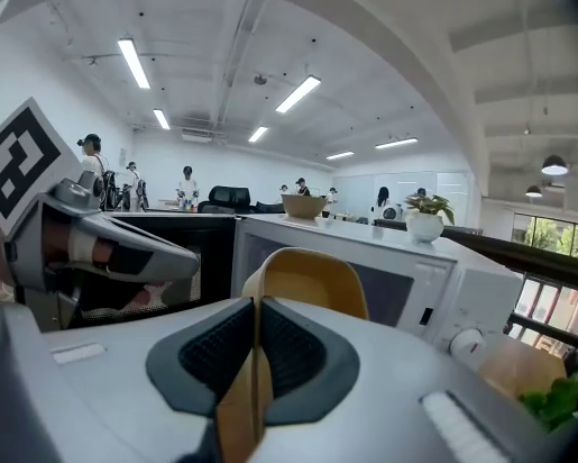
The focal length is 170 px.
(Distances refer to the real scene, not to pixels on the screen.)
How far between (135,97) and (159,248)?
5.54 meters

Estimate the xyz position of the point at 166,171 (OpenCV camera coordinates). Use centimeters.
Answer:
(-389.5, -190.1, 435.0)

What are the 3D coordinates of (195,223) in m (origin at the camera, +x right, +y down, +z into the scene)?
(-0.151, -0.012, 0.250)

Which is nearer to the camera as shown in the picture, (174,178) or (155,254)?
(155,254)

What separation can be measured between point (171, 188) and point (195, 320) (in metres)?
5.87

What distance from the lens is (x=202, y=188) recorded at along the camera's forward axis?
4837 millimetres

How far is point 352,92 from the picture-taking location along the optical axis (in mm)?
2869

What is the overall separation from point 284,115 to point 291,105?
1.68m

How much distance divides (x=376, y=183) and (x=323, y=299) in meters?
5.95

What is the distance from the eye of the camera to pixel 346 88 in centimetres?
275.1

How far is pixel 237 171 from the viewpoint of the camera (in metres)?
5.20

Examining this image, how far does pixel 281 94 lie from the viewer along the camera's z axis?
10.272ft

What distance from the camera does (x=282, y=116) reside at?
4.02 m

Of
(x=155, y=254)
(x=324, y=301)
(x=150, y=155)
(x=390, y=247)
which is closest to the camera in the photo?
(x=155, y=254)

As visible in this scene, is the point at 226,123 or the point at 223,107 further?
the point at 226,123

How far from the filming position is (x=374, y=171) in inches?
204.86

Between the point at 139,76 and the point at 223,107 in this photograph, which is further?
the point at 223,107

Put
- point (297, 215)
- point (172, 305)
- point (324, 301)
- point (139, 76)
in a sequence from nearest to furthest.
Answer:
point (324, 301) < point (172, 305) < point (297, 215) < point (139, 76)

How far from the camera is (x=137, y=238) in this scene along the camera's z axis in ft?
0.31

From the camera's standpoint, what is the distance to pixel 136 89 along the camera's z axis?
2170 millimetres

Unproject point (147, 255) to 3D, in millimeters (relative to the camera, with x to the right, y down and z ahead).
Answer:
(-103, 21, 99)

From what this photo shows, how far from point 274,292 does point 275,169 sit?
5.93 meters

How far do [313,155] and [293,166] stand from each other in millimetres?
888
